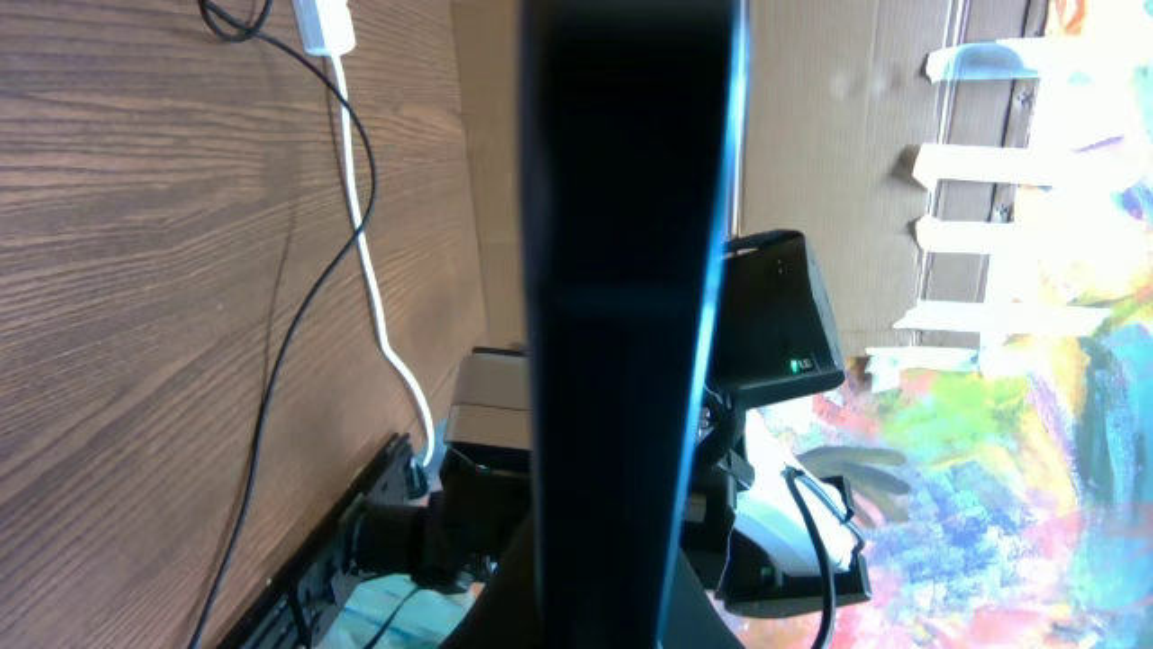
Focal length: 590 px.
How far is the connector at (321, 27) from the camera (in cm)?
55.7
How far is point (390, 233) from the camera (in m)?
0.69
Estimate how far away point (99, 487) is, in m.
0.33
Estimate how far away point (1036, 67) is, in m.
0.83
